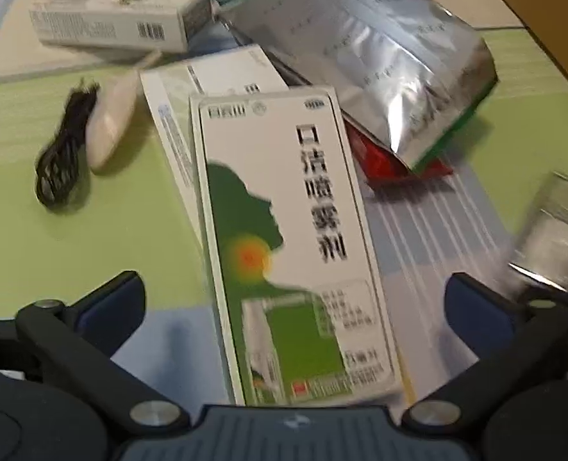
If I'm looking through this camera, how far away is the spot at pixel (177, 459)? [inches] -> 2.2 in
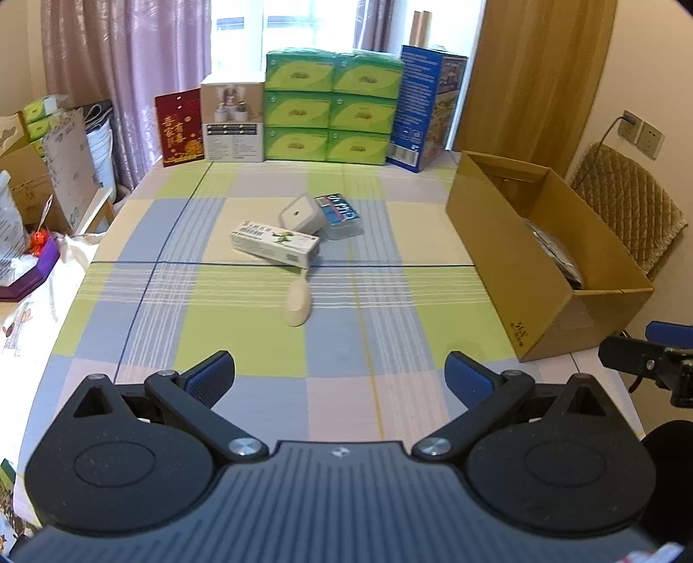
If I'm looking through this camera, how far away is the spot at pixel (456, 27)? [inches] -> 26.1 in
